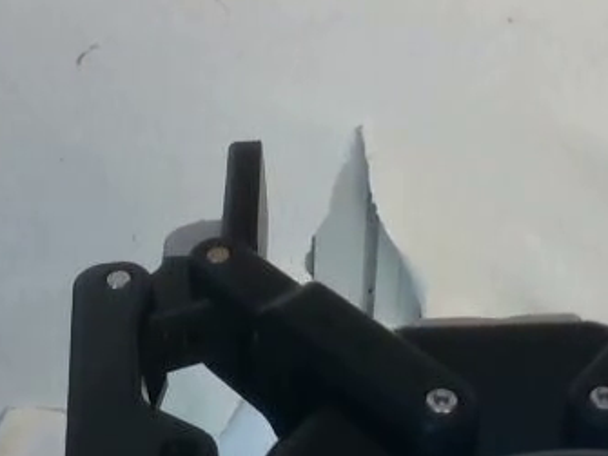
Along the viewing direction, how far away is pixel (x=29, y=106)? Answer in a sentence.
The z-distance from the camera to pixel (x=29, y=106) is 614 mm.
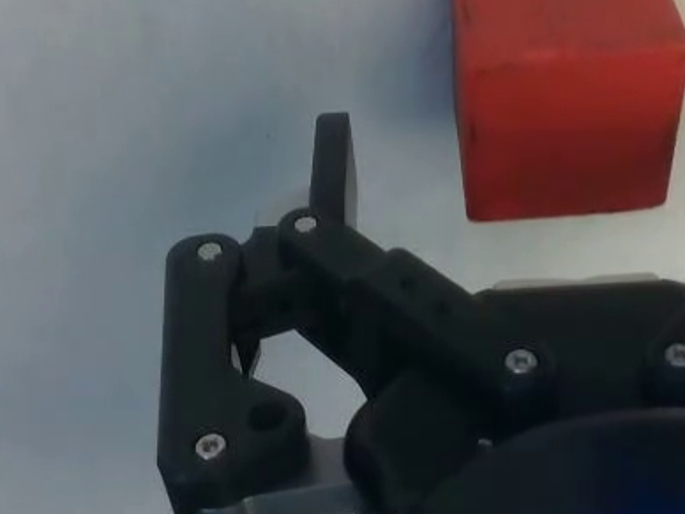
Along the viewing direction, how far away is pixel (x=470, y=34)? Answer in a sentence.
The z-distance from the camera to pixel (x=470, y=34) is 246 mm.
